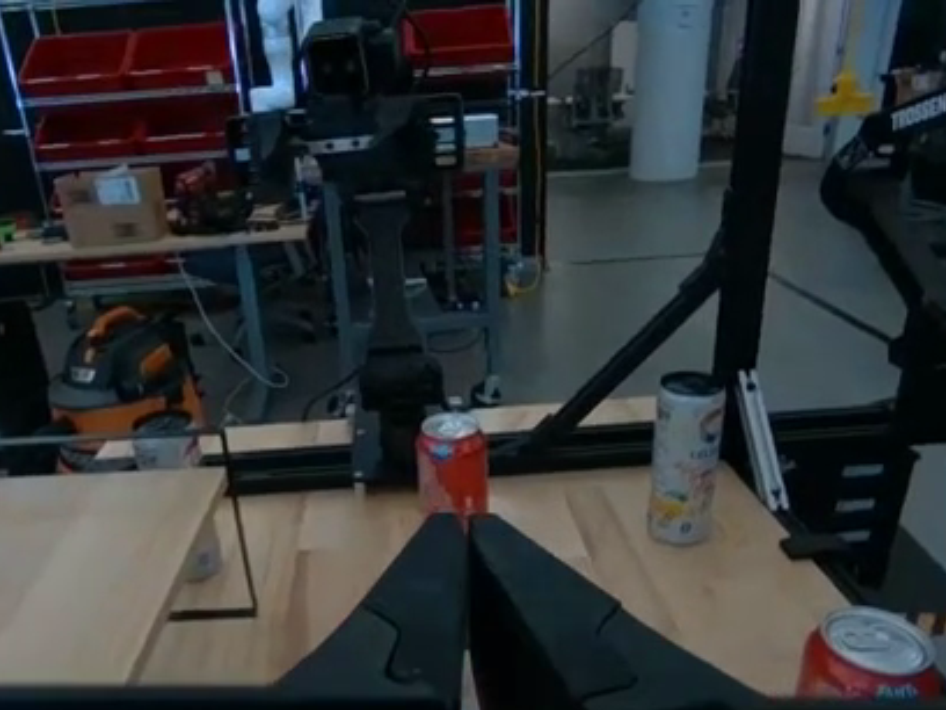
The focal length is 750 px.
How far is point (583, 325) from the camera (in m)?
3.735
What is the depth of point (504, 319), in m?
3.926
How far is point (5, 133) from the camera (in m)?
3.806
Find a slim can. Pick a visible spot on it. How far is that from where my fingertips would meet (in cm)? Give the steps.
Where the fingertips would meet: at (480, 556), depth ~ 11.0 cm
Slim can: at (692, 395), depth ~ 65.1 cm
Ahead = object depth - fingertip depth = 65.1 - 11.0 = 54.1 cm
Right of the fingertips ~ 23.4 cm
Down from the fingertips ~ -4.5 cm
Straight-line distance = sqrt(ahead**2 + right**2 + down**2) = sqrt(54.1**2 + 23.4**2 + (-4.5)**2) = 59.1 cm
